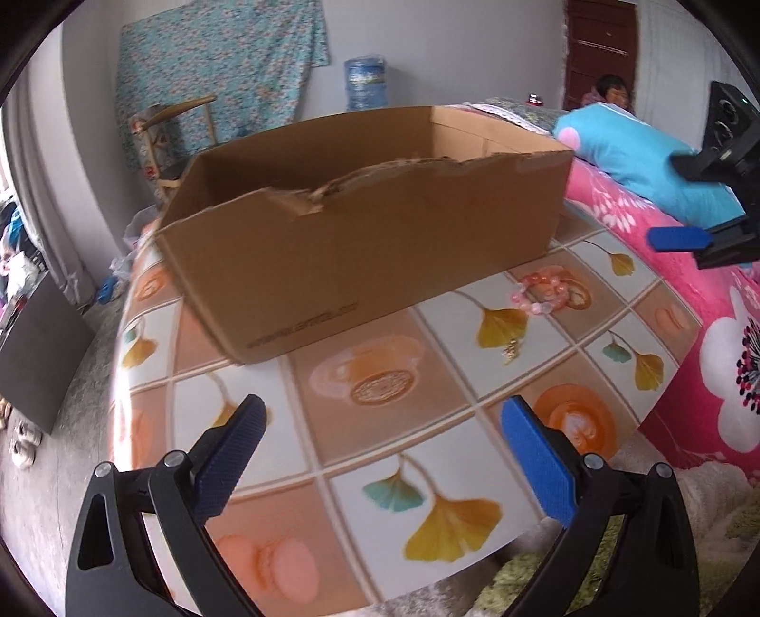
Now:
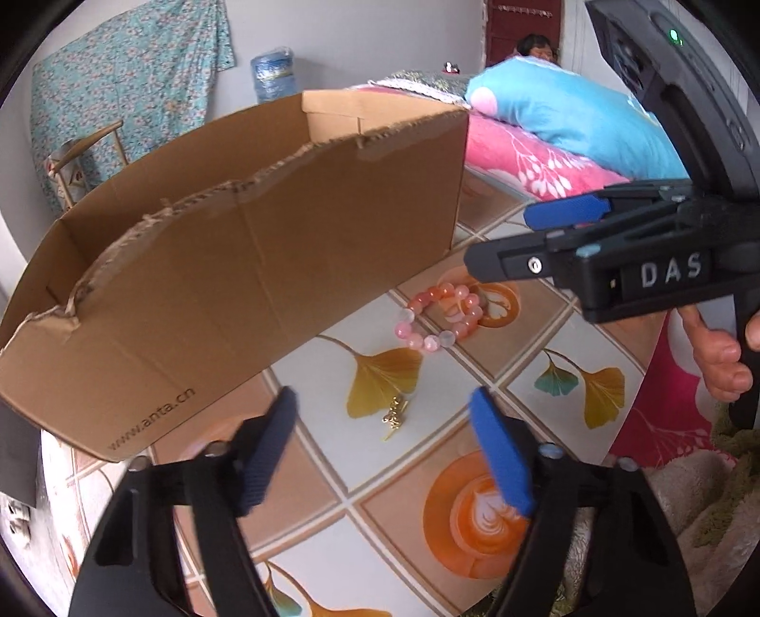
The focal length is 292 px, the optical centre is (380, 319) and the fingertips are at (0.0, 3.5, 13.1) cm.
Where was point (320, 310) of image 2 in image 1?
[455, 274]
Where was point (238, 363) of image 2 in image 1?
[398, 294]
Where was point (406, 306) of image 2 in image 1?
[517, 282]
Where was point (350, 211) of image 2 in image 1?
[501, 203]
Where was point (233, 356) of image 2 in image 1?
[400, 285]
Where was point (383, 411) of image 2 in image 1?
[503, 346]
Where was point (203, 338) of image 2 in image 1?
[389, 262]
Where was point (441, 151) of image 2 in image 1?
[555, 177]
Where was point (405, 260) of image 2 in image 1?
[518, 250]
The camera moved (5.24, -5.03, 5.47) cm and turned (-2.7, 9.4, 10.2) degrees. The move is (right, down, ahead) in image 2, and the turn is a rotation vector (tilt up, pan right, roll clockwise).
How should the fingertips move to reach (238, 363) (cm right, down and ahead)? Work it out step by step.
Match in image 1: (398, 294)
Lens distortion: too large to triangulate
Estimated depth ≈ 14.4 cm
Right of the camera ≈ -7.7 cm
Down from the camera ≈ 2.4 cm
From the fingertips = (right, down, depth) - fingertips = (-7.7, 2.4, 14.4) - (0.0, 3.5, 13.1) = (-7.7, -1.1, 1.3) cm
Would the fingertips close on that exact spot? no
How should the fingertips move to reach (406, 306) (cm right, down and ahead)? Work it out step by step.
Match in image 1: (517, 282)
Lens distortion: too large to triangulate
Estimated depth ≈ 18.0 cm
Right of the camera = (x - centre x) · depth / focal length = (406 - 380) · 18.0 / 292 = 1.6 cm
Down from the camera = (y - centre y) · depth / focal length = (306 - 319) · 18.0 / 292 = -0.8 cm
From the fingertips = (right, down, depth) - fingertips = (1.6, -0.8, 18.0) - (0.0, 3.5, 13.1) = (1.6, -4.3, 4.9) cm
Would the fingertips close on that exact spot? no
